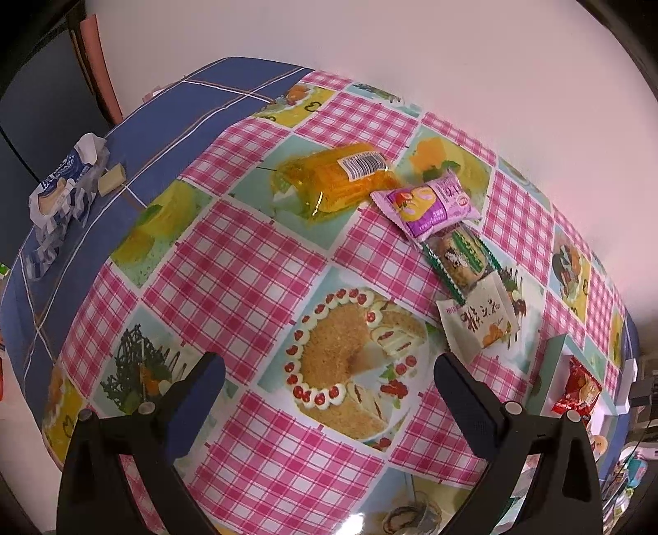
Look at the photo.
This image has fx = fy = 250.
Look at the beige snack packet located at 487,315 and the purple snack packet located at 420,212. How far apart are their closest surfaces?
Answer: 5cm
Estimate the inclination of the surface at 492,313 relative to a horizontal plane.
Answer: 3°
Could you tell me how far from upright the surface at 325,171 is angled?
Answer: 78°
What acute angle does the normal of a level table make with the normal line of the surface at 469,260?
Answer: 6°
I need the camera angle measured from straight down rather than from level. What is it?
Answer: 24°
